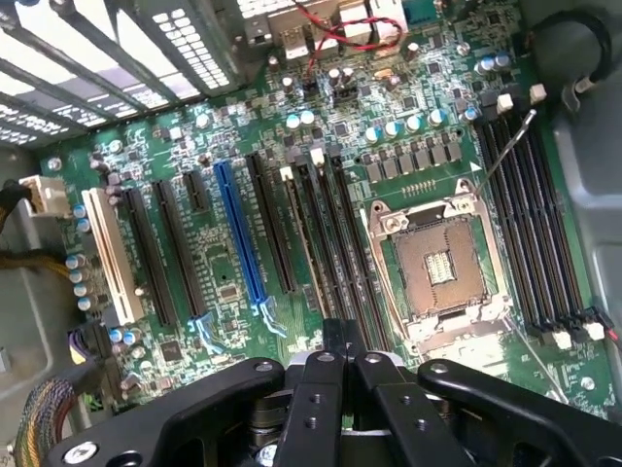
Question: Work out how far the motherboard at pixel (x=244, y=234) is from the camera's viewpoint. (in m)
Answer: 0.236

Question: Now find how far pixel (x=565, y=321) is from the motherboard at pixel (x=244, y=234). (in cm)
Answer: 20.7

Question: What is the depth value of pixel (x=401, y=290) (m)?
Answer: 0.244

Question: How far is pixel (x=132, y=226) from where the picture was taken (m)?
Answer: 0.237

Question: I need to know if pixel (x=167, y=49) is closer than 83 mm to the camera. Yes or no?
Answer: no

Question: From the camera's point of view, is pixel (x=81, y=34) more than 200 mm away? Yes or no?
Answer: no

